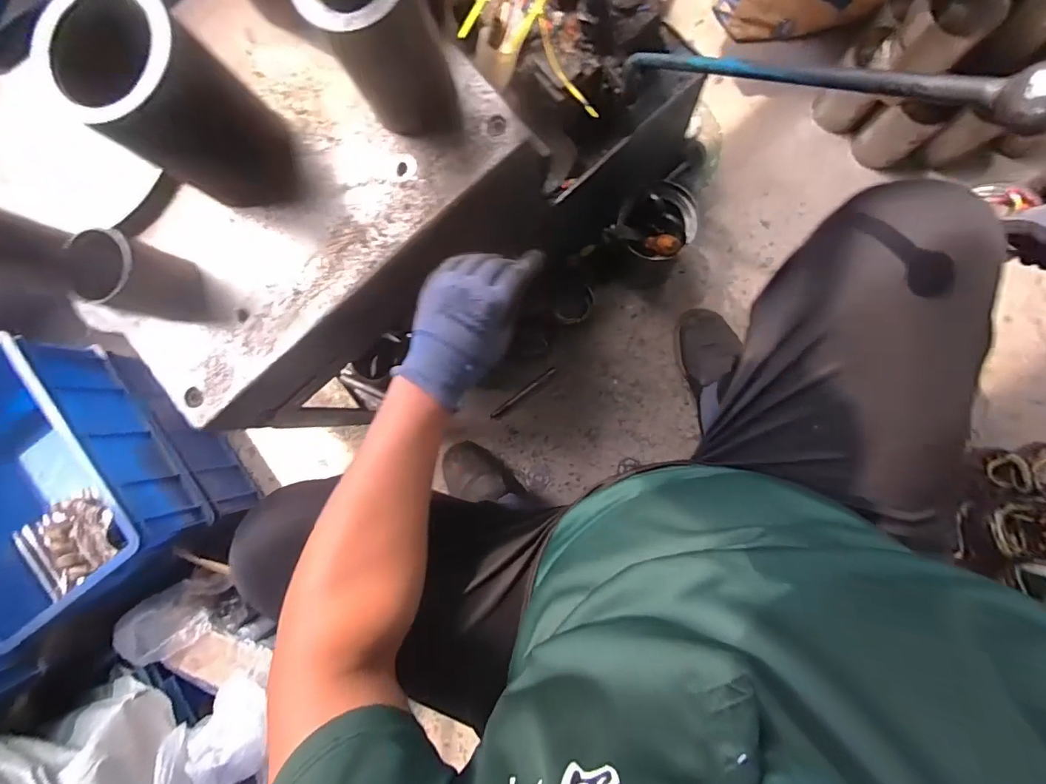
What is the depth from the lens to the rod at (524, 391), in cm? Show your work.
Edges: (491, 418), (557, 369)
True size across the view ≈ 15.5 cm
Apparent size = √((557 - 491)² + (418 - 369)²) = 82 px
Focal length ≈ 470 px
Distance from the camera = focal length · true size / apparent size = 470 · 15.5 / 82 = 88.8 cm
